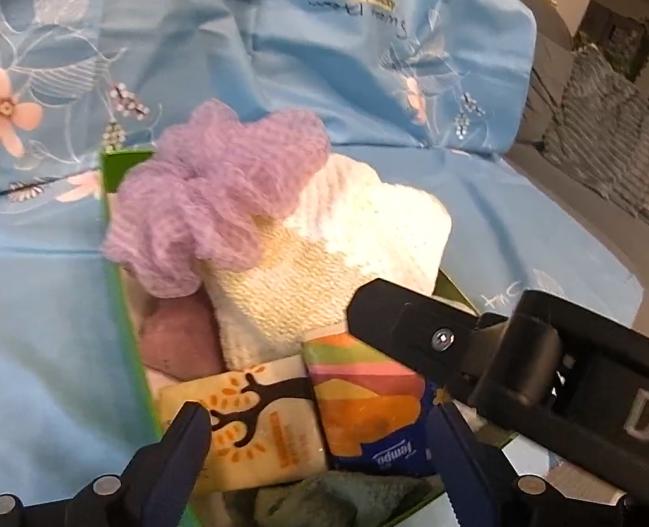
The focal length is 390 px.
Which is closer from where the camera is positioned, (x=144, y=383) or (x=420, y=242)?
(x=144, y=383)

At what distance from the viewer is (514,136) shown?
0.62m

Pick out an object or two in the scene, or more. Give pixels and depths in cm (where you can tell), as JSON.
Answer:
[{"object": "mesh puff", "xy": [211, 202]}, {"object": "towel", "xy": [324, 278], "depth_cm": 17.0}, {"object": "box", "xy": [122, 315]}, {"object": "sheet", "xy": [9, 315], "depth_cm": 20.6}]

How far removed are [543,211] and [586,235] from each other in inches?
3.99

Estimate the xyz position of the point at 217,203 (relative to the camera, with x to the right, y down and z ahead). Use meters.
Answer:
(-0.042, -0.024, 0.150)

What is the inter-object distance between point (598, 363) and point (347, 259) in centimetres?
13.4

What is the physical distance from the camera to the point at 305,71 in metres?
0.47

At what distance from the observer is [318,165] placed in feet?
0.56

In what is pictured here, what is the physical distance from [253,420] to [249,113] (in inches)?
15.89

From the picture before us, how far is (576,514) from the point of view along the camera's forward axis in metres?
0.06

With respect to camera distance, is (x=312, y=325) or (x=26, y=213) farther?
(x=26, y=213)

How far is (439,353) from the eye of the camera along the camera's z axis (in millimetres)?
86

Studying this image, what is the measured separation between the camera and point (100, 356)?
0.680 ft

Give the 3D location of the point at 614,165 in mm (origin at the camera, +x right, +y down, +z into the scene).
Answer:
(856, -317, 897)

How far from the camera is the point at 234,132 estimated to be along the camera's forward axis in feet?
0.56

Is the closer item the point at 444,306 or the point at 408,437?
the point at 444,306

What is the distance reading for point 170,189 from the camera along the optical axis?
15.8 cm

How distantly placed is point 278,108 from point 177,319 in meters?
0.35
